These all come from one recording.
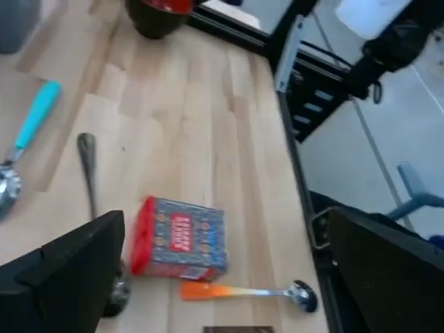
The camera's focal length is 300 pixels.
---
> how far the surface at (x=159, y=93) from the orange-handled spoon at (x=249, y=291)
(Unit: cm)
29.5
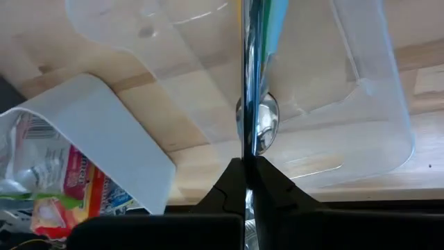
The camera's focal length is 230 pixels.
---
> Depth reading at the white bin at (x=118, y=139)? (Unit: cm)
24.5
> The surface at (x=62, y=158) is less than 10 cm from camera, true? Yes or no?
no
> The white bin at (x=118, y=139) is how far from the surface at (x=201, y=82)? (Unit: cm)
11.1
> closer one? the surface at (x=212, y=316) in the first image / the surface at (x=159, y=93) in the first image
surface at (x=212, y=316) in the first image
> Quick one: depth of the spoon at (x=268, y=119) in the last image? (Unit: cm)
20.7
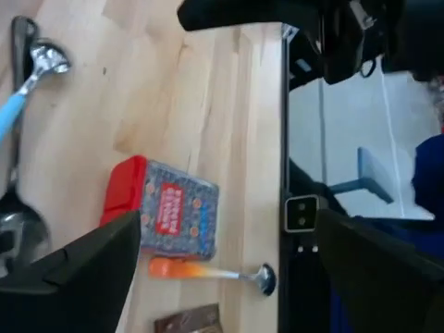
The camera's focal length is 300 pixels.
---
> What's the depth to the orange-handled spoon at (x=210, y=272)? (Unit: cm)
27.2
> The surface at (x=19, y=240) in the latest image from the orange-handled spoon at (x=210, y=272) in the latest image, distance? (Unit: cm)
15.8
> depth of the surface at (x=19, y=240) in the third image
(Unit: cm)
17.6
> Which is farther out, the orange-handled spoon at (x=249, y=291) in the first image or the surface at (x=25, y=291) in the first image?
orange-handled spoon at (x=249, y=291) in the first image
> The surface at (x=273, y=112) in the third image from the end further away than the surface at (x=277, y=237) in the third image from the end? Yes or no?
yes
